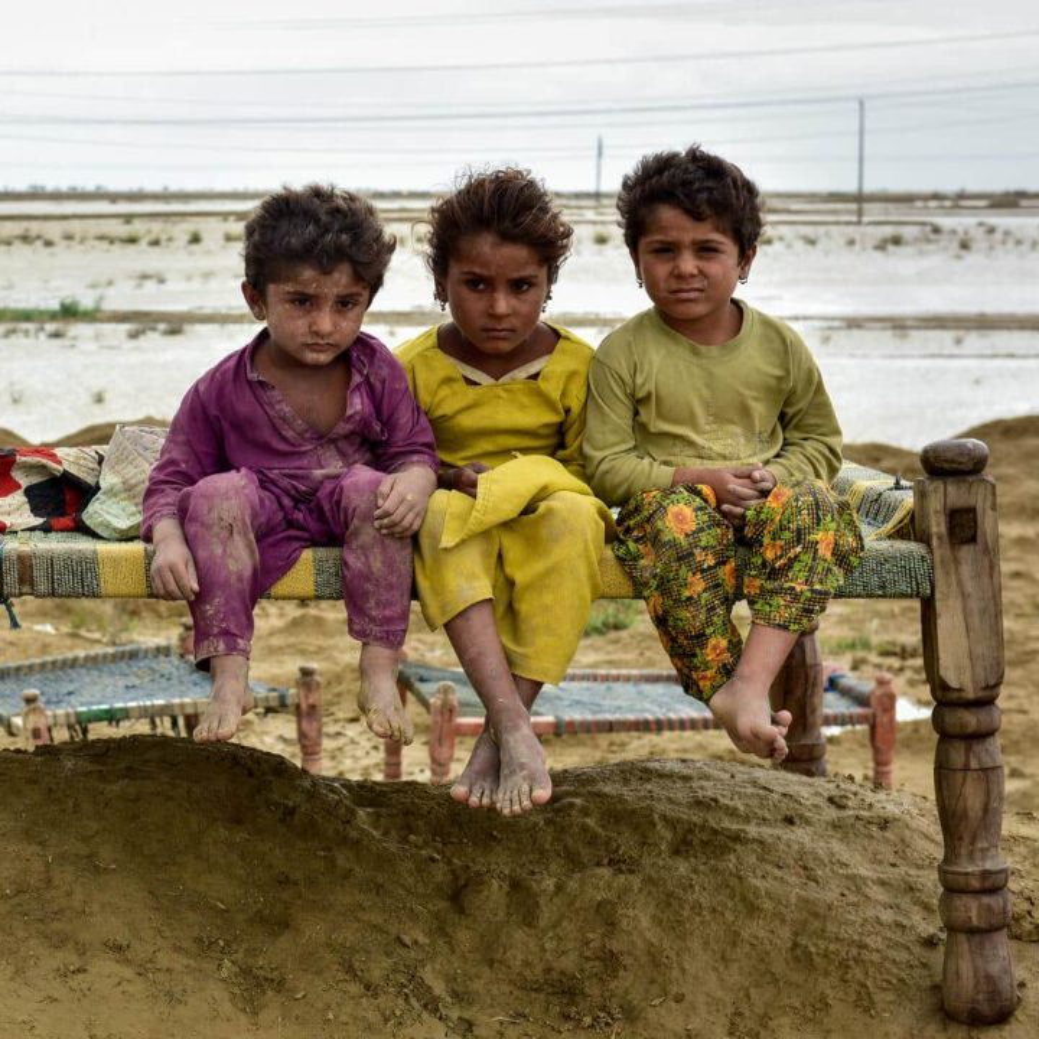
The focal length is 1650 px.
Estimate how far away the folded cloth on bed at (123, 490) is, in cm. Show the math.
Edge pixels: (139, 424), (106, 540)
Physical size ≈ 29.8 cm
Size in the image = √((139 - 106)² + (540 - 424)²) = 121 px
Depth = focal length × physical size / size in the image = 1650 × 29.8 / 121 = 406.4 cm
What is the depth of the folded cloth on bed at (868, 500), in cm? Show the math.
Edge pixels: (873, 468), (873, 540)
Physical size ≈ 18.1 cm
Size in the image = 540 - 468 = 72 px
Depth = focal length × physical size / size in the image = 1650 × 18.1 / 72 = 414.8 cm
